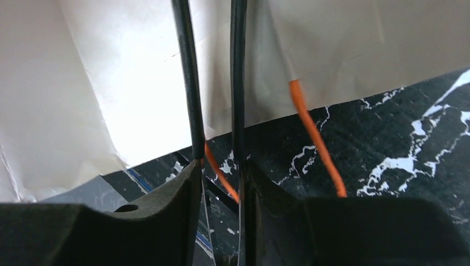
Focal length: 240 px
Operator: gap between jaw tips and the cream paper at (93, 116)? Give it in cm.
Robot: Roughly 15.5 cm.
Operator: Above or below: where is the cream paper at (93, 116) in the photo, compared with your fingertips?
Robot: Above.
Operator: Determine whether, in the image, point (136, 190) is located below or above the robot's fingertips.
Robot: Below.
